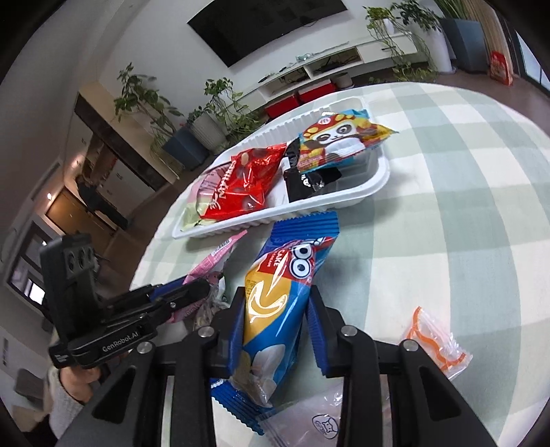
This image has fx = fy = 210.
The camera is separated from the spot at (158, 75) by 165.0 centimeters.
Looking through the camera, the spot at (243, 340) is about 8.9 centimeters away.
Between the spot at (130, 296) and the spot at (306, 149), the one that comes first in depth is the spot at (306, 149).
Comparing how far the spot at (144, 146) and the spot at (224, 112) are from the camera, the farther is the spot at (144, 146).
The estimated distance from the spot at (130, 296) to the spot at (306, 149) is 22.0 centimeters.
